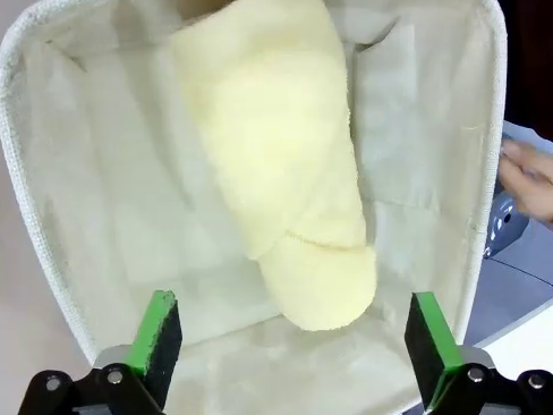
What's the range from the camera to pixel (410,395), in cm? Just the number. 27.5
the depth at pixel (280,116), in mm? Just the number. 173
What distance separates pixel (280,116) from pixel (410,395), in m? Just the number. 0.229
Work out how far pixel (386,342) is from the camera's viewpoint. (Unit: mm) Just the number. 316
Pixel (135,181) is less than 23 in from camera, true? yes
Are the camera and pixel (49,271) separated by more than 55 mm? yes
